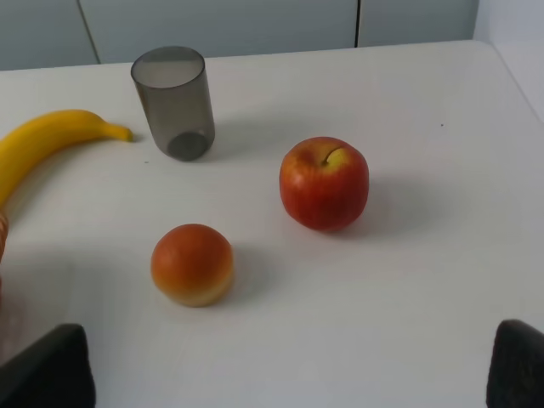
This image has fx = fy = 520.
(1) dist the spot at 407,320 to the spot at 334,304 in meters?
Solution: Approx. 0.060m
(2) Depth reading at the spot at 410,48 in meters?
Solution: Approx. 0.693m
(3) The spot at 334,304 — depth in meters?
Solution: Approx. 0.436m
